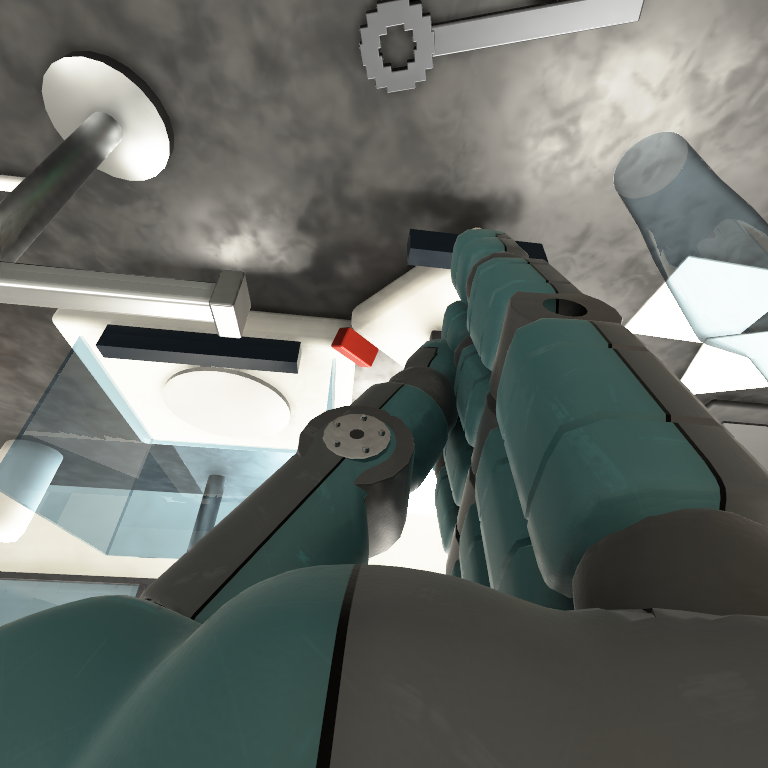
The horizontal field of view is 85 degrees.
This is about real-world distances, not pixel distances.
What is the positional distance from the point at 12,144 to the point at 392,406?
56.2 cm

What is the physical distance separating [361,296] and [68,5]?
38.8 cm

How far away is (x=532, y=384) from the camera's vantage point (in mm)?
74

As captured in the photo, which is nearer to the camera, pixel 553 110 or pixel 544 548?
pixel 544 548

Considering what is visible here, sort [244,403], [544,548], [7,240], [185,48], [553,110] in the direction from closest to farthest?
1. [544,548]
2. [7,240]
3. [185,48]
4. [553,110]
5. [244,403]

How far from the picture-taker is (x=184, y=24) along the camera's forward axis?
0.353m

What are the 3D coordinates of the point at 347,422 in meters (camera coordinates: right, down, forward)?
(-0.010, 0.011, 0.115)

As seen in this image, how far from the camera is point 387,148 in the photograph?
1.413ft

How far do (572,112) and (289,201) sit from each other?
30.6 centimetres

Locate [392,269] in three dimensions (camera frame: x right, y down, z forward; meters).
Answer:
(0.011, -0.153, 0.554)

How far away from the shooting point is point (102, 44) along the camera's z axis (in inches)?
14.39

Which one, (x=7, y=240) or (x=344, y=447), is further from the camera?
(x=7, y=240)

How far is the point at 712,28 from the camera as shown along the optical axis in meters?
0.348

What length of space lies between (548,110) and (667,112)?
11.4cm

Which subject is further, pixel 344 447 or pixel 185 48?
pixel 185 48

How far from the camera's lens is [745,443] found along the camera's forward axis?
86.8cm

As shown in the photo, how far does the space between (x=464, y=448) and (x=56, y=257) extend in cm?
64.5

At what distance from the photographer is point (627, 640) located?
1.42 inches

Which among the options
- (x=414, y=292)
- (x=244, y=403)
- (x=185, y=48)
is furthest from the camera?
(x=244, y=403)

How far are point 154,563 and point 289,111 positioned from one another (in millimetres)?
2602

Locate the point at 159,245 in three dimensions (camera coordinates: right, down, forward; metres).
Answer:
(-0.287, -0.177, 0.532)

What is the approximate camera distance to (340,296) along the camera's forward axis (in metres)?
0.594

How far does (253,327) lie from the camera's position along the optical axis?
591 mm
